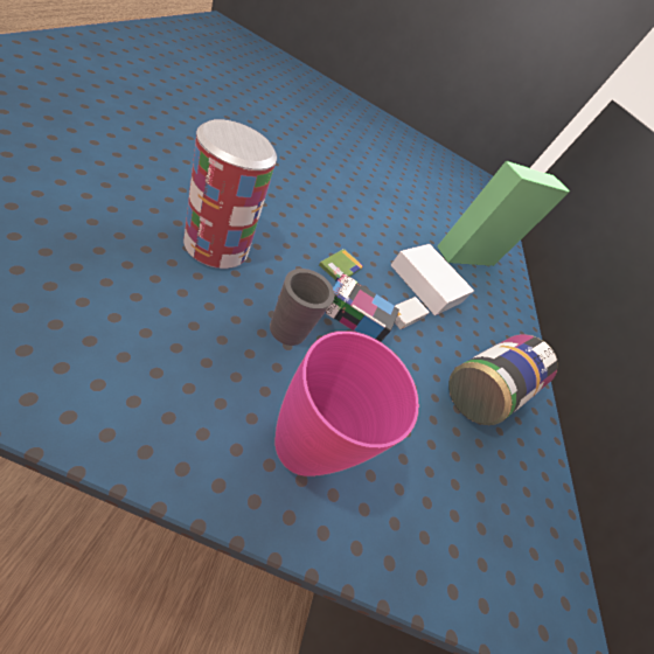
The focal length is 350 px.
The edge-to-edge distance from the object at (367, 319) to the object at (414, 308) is 13 millimeters.
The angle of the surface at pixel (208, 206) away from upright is 0°.
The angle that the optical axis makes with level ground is 46°.
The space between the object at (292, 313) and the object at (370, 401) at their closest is 55 millimeters.
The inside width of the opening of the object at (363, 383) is 74 millimeters.
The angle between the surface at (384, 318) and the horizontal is 1°.
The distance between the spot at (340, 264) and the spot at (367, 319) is 101 millimeters.
